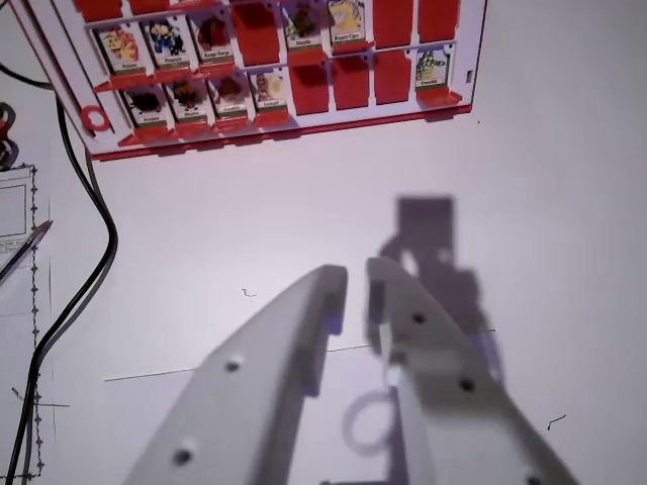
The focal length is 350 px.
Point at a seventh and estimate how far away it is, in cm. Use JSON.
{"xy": [391, 77], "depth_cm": 26.4}
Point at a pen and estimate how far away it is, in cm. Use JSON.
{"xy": [24, 250], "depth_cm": 27.8}
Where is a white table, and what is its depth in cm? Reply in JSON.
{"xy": [566, 202], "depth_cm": 28.1}
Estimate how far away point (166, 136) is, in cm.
27.2
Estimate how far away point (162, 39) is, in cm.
23.8
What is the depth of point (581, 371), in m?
0.26
